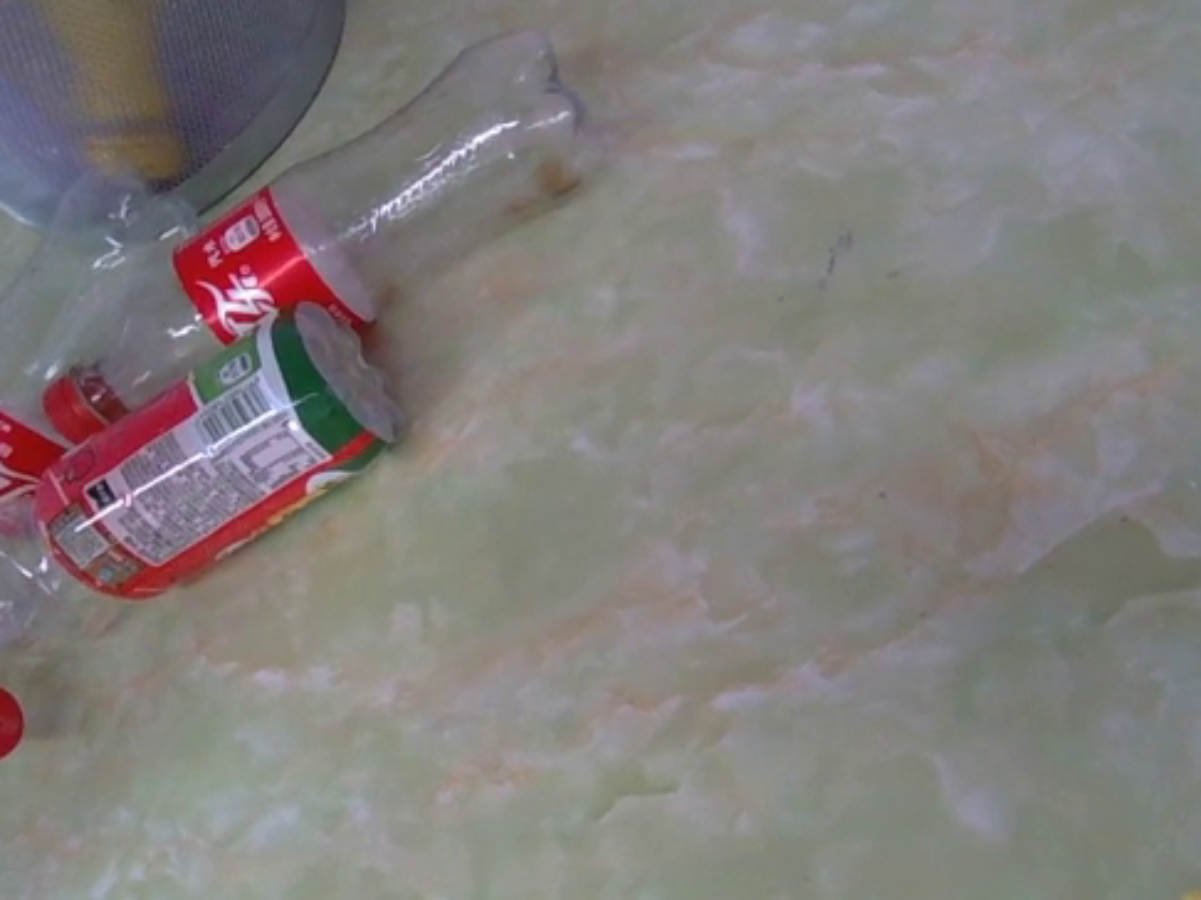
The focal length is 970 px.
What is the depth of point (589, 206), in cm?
38.2
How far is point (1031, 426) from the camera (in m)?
0.29
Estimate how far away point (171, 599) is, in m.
0.38
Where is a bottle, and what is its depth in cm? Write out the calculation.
Position in the image: (485, 152)
Edge pixels: (55, 424), (566, 90)
Span in the image = √((566 - 55)² + (424 - 90)²) = 610 px
True span ≈ 23.9 cm
Depth = focal length · true span / span in the image = 970 · 23.9 / 610 = 38.0 cm
